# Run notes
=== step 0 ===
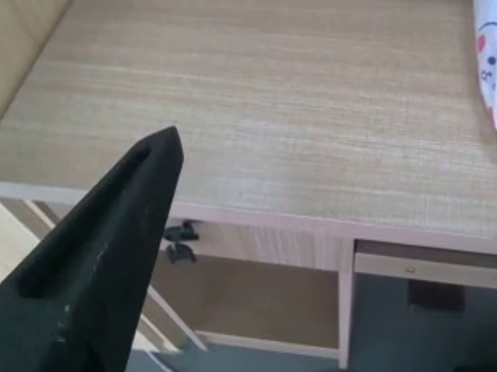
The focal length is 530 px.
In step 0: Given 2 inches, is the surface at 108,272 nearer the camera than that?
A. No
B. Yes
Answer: A.
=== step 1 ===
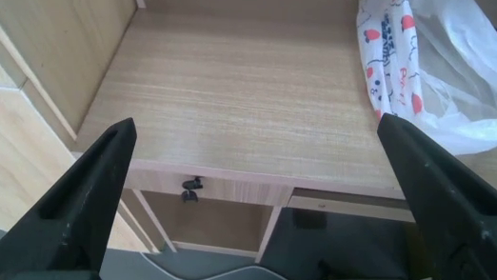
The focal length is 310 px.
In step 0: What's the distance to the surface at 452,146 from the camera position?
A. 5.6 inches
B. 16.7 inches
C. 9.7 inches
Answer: B.
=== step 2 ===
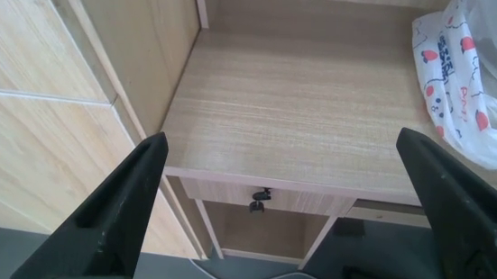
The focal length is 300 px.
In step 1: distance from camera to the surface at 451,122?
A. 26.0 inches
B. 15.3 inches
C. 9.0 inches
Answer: B.
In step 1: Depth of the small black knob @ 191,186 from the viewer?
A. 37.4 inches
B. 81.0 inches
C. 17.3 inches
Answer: C.
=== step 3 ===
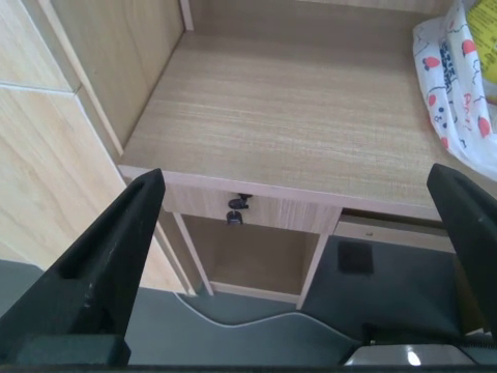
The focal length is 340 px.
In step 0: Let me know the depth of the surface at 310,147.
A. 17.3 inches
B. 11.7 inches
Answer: A.
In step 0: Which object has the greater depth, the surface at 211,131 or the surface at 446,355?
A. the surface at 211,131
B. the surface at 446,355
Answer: B.
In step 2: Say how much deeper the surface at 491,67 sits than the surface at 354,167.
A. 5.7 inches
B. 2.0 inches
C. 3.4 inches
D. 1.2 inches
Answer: C.
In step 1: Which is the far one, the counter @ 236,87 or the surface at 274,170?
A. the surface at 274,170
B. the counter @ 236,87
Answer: B.
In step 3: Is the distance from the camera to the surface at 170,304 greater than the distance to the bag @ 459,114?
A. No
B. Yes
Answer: B.
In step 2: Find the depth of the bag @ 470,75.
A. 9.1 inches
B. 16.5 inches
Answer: B.
